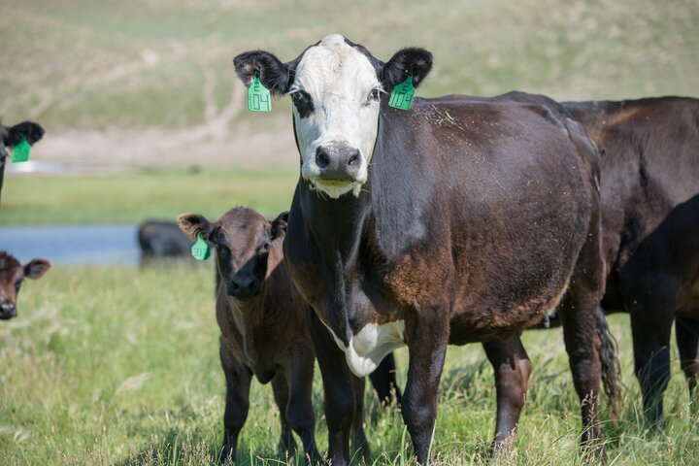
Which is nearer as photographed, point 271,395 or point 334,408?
point 334,408

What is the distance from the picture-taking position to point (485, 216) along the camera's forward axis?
12.6 metres

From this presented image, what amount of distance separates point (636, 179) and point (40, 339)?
293 inches

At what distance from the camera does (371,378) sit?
639 inches

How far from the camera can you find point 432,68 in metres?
11.9

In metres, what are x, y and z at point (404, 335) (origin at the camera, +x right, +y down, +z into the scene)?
(0.31, 0.58, 11.77)

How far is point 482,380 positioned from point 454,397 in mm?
1523

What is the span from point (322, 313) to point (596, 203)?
11.7ft

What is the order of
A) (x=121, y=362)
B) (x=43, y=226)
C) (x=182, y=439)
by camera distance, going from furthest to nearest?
(x=43, y=226) → (x=121, y=362) → (x=182, y=439)

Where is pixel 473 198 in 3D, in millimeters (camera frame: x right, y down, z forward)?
(740, -206, 12531)

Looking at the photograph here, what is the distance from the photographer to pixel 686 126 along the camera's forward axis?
56.1 ft

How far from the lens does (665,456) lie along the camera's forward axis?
12039 mm

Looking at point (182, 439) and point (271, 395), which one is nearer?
point (182, 439)

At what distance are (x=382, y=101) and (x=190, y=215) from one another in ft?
11.4

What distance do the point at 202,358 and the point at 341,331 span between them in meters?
10.2

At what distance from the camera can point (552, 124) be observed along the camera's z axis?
14.8 m

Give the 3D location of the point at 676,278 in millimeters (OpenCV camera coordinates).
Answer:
(2484, 343, 15945)

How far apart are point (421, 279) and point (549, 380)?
573 centimetres

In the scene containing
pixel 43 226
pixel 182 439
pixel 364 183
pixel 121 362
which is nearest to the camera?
pixel 364 183

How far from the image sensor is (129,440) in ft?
48.6

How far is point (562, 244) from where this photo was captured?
13.8 metres

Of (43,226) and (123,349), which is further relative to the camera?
(43,226)

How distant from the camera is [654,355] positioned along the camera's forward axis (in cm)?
1580
